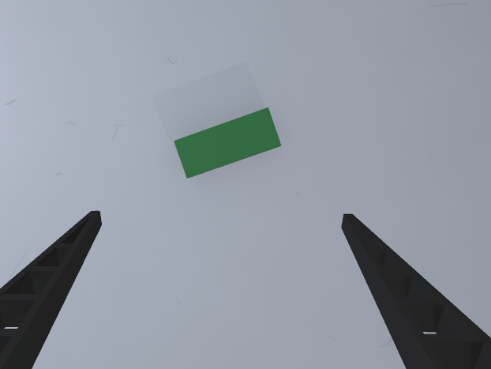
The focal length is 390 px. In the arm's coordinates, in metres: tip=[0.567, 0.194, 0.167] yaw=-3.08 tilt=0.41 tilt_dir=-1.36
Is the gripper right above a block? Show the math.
Block: at (227, 143)
Spot straight below the gripper: (229, 202)
Error right in the image ≈ -0.002 m
Error up in the image ≈ 0.037 m
Image right, in the arm's axes = (cos(yaw), sin(yaw)) = (cos(-3.08), sin(-3.08)) = (-0.998, -0.062)
Image up, in the arm's axes = (-sin(yaw), cos(yaw)) = (0.062, -0.998)
Move = error right × image right + error up × image up = -0.002 × (-0.998, -0.062) + 0.037 × (0.062, -0.998) = (0.004, -0.037) m
Goal = tip + move = (0.567, 0.194) + (0.004, -0.037) = (0.571, 0.157) m
Length of the move = √(0.004² + (-0.037)²) = 0.037 m
Lined up (within 0.02 m)? 0.037 ≥ 0.02, so no
